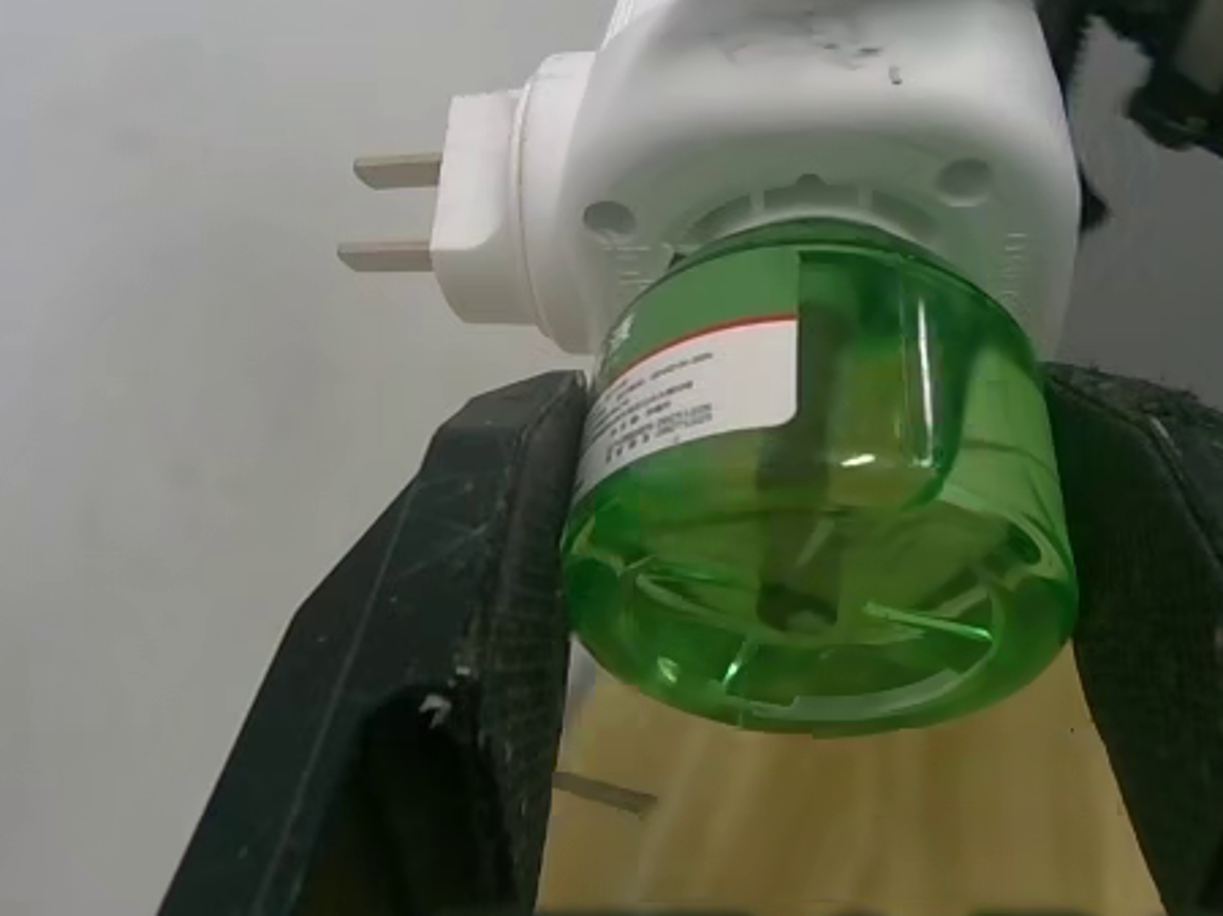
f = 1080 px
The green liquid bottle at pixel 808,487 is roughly 0.036 m across.
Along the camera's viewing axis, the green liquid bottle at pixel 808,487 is 0.073 m out.
